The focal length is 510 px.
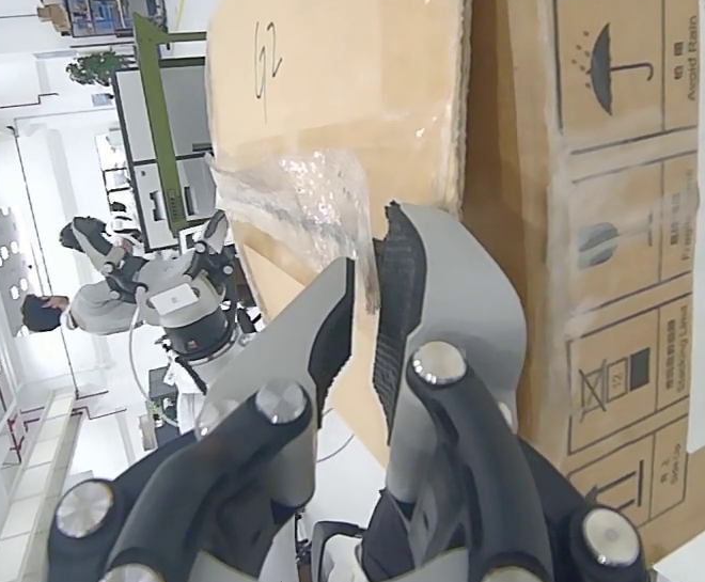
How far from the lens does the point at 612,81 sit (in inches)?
4.54

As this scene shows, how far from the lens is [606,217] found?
0.124 m

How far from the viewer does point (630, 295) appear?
0.134m

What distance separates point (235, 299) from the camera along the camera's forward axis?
483 mm

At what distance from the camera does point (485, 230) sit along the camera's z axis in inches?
5.13

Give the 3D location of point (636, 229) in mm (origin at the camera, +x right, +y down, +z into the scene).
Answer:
(71, -15, 129)

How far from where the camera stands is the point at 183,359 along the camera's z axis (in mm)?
478

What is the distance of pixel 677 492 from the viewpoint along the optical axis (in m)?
0.162

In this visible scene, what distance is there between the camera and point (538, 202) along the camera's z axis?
118mm

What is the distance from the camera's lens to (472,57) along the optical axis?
11.7 centimetres
